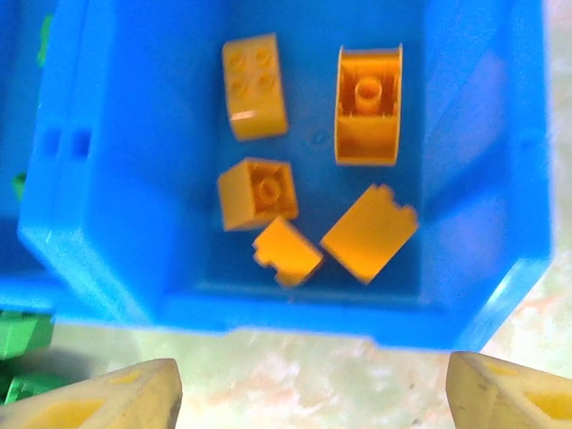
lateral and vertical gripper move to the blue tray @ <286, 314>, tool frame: left by 11 mm / down by 31 mm
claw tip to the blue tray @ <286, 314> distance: 71 mm
